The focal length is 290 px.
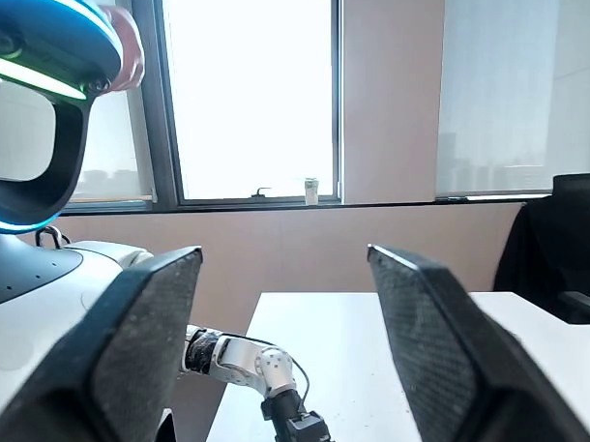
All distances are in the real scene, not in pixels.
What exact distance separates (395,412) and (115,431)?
502mm

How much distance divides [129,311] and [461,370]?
69 millimetres

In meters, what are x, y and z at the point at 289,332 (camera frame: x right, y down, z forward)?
(-0.013, 0.270, 0.696)

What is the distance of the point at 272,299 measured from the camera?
0.885 m

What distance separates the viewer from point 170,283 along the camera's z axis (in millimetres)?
80

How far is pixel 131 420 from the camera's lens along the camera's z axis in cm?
6.0

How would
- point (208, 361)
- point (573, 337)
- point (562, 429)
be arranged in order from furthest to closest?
point (573, 337), point (208, 361), point (562, 429)

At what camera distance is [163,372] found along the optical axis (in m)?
0.075

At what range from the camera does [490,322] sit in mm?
60

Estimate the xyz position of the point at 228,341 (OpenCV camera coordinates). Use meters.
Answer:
(-0.099, 0.181, 0.430)

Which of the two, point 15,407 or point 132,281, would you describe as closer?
point 15,407

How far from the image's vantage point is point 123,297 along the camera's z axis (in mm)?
64

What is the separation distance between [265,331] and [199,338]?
0.960 feet

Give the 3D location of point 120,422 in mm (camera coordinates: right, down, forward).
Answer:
(-35, 40, 57)

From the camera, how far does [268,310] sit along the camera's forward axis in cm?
81.3

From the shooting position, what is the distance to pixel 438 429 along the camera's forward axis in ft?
0.208

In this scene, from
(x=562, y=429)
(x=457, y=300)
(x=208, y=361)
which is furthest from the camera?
(x=208, y=361)

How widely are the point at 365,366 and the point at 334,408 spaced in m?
0.123

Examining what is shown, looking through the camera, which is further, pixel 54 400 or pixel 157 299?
pixel 157 299

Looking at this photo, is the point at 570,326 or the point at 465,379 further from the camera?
the point at 570,326

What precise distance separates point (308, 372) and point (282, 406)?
0.211 metres

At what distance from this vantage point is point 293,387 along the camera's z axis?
371 mm
